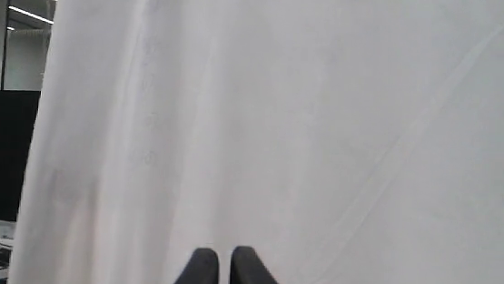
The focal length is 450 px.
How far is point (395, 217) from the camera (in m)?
0.707
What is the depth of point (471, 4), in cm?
65.9
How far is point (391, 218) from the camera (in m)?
0.709
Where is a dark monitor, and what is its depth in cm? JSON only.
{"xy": [4, 153], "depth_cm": 128.5}
